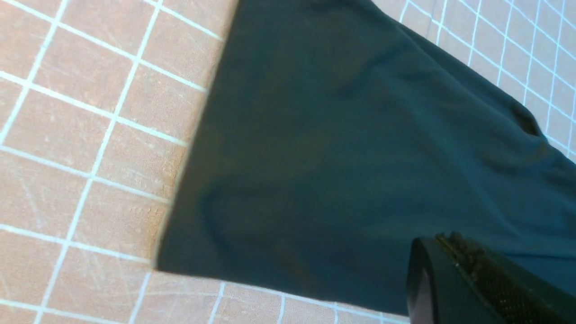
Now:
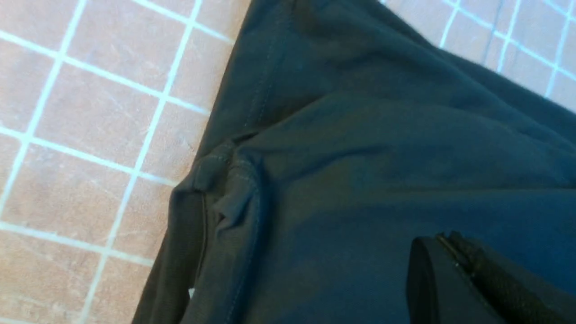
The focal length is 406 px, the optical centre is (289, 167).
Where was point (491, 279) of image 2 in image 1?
on the gripper
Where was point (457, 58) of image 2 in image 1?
[410, 33]
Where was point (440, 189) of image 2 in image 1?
[408, 115]
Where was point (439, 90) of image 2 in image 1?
[402, 51]
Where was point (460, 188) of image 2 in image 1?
[420, 115]
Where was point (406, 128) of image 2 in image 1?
[384, 72]
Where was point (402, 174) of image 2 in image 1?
[383, 103]
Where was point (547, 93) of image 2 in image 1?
[468, 65]
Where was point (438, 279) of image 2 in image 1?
on the gripper
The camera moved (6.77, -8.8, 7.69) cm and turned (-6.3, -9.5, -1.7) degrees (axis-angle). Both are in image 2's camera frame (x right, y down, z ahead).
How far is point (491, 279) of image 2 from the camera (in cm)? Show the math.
Match in image 1: it moves with the camera, so can't triangulate
Depth ≈ 9.4 cm
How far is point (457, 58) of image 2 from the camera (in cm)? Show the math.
Match in image 1: (410, 33)
Lens distortion: small
Corrected for the turn = (410, 33) rotated by (6.3, 9.5, 1.7) degrees = (501, -25)
Shift in y = -25 - 58 = -83 px
Pixels from centre = -25 - 167 = -192 px
Depth = (focal length * move down - pixels from centre * move ahead) / shift = (406 * (-8.8) - (-192) * 7.69) / (-83) = (-3572.8 - (-1476.48)) / (-83) = -2096.32 / (-83) = 25.3 cm
